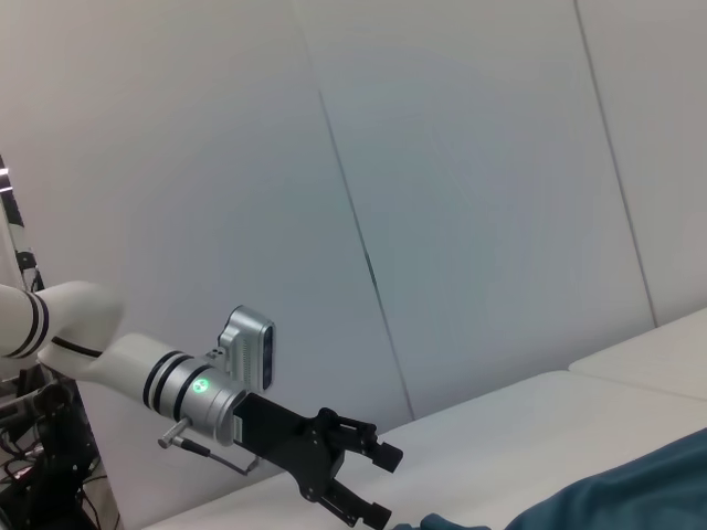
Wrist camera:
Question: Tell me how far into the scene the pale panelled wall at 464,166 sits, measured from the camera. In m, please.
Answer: 1.020 meters.

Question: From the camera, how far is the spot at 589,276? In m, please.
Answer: 1.069 meters.

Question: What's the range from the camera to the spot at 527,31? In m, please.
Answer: 1.030 meters.

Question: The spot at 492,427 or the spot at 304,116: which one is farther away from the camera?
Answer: The spot at 304,116.

